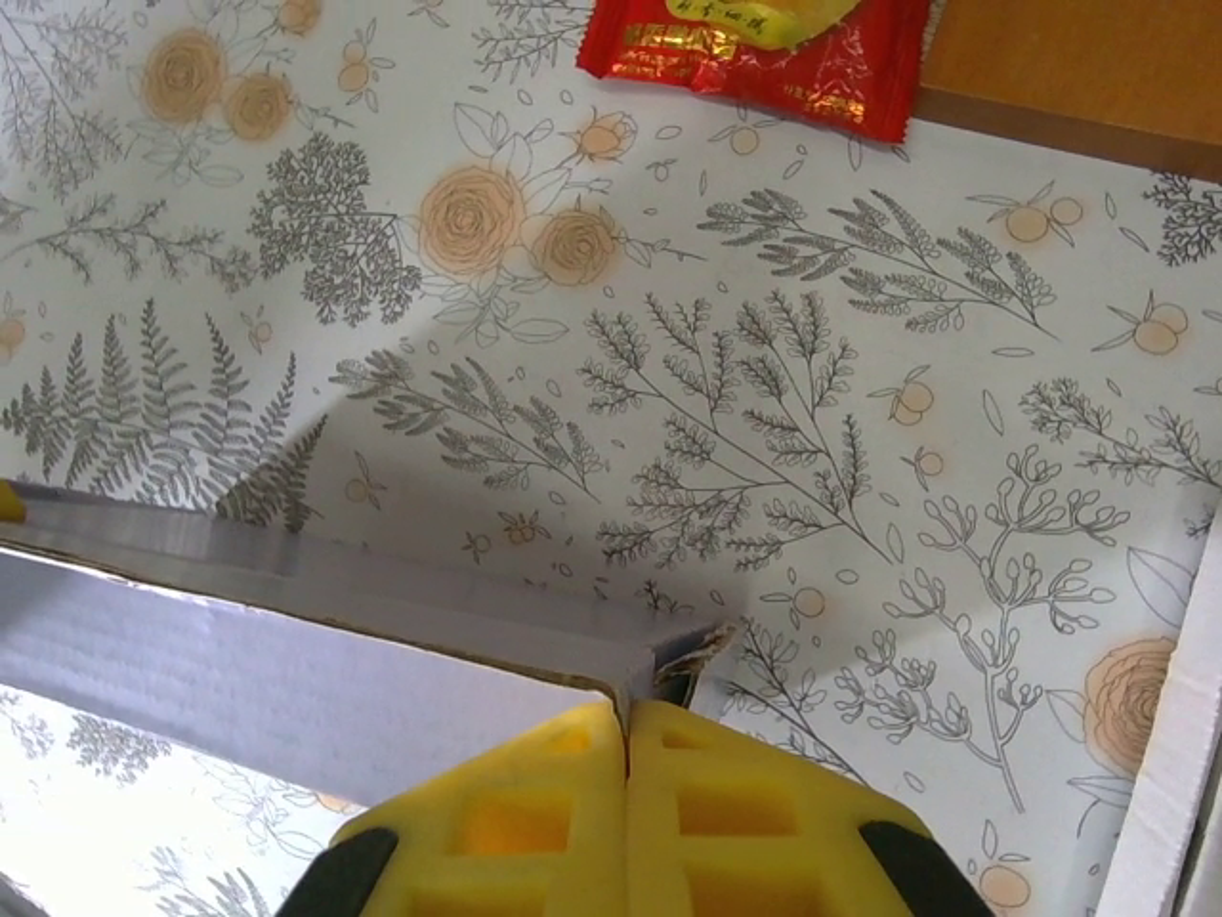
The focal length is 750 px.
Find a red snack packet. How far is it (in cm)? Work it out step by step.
Pixel: (850, 81)
Edge pixels: (589, 27), (918, 73)
Span in pixels = √((918 − 589)² + (73 − 27)²) = 332 px
Actual span ≈ 10.5 cm
Distance = focal length × actual span / span in pixels = 750 × 10.5 / 332 = 23.7 cm
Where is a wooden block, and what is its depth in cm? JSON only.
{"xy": [1096, 77], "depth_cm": 20.2}
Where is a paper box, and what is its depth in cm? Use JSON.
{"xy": [329, 667], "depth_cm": 9.4}
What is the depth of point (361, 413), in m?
0.269
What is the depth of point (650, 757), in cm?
7.5
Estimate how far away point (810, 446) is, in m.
0.230
